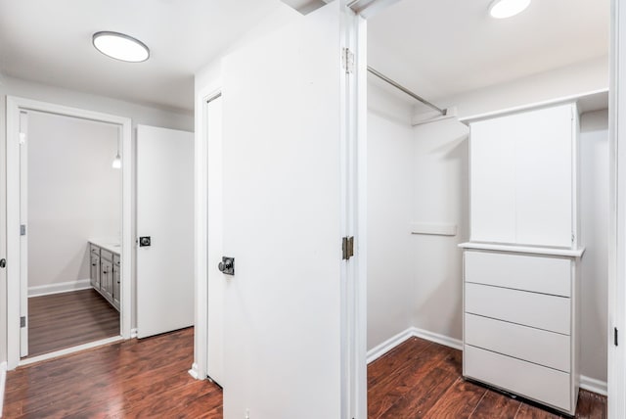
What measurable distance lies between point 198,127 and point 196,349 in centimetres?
176

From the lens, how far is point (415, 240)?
3.16 metres

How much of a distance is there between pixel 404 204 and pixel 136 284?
2822mm

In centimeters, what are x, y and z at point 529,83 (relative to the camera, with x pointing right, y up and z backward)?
(175, 102, -244)

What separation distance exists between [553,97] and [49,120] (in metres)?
6.11

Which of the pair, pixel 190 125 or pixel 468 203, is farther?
pixel 190 125

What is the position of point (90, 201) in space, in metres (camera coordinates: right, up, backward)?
(-3.56, 0.13, -4.84)

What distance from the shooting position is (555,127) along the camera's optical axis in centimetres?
195

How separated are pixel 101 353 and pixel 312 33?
315 centimetres

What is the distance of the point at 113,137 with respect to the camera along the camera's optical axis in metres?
5.02

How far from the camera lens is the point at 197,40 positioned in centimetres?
198

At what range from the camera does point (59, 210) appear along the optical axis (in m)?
4.55

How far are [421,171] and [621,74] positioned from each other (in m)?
2.49

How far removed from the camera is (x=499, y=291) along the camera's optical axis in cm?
211

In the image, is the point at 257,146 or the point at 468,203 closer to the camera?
the point at 257,146

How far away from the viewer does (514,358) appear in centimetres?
206

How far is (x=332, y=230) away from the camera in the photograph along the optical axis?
1.12 m

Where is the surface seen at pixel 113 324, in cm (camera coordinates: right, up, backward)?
(-222, -128, -337)

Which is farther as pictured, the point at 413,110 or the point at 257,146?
the point at 413,110

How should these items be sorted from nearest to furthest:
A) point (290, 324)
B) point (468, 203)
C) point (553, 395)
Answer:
point (290, 324)
point (553, 395)
point (468, 203)

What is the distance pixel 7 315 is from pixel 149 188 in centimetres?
148

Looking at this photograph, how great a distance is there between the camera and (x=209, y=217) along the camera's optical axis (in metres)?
2.32

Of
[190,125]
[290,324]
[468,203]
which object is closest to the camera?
[290,324]
